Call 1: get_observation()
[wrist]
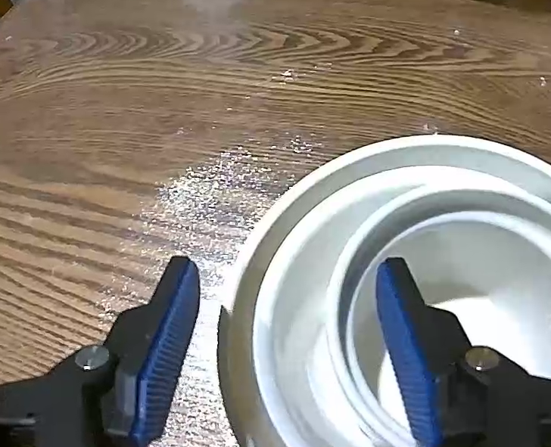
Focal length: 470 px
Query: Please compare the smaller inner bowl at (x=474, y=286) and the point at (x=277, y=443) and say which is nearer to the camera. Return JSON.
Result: {"estimate": "point at (x=277, y=443)"}
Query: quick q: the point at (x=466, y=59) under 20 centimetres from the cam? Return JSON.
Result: {"estimate": false}
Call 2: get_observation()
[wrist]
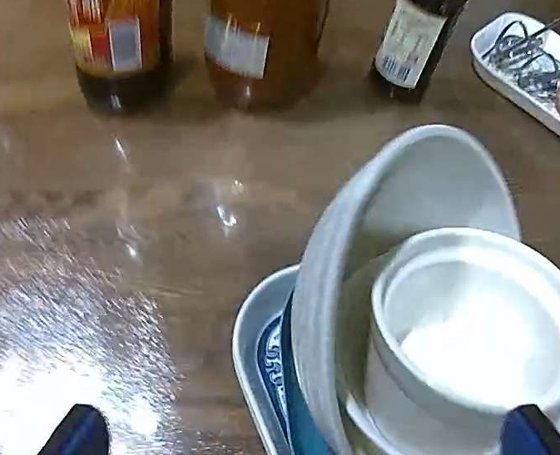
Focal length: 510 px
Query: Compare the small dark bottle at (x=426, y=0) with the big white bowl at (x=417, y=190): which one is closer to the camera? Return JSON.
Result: {"estimate": "big white bowl"}
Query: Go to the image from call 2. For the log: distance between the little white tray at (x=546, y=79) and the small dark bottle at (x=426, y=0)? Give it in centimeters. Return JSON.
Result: {"estimate_cm": 16.7}
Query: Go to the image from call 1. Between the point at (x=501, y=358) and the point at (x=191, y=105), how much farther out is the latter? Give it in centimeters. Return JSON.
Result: {"estimate_cm": 19.0}
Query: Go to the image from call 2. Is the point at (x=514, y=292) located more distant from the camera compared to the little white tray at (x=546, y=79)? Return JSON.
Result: {"estimate": false}
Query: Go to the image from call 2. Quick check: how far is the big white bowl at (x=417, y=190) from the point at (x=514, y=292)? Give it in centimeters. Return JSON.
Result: {"estimate_cm": 5.7}
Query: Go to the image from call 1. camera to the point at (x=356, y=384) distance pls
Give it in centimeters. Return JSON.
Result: {"estimate_cm": 11.3}
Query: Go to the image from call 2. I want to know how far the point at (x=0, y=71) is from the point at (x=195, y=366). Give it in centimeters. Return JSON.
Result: {"estimate_cm": 27.4}
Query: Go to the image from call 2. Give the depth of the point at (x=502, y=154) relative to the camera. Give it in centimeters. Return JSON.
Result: {"estimate_cm": 34.8}
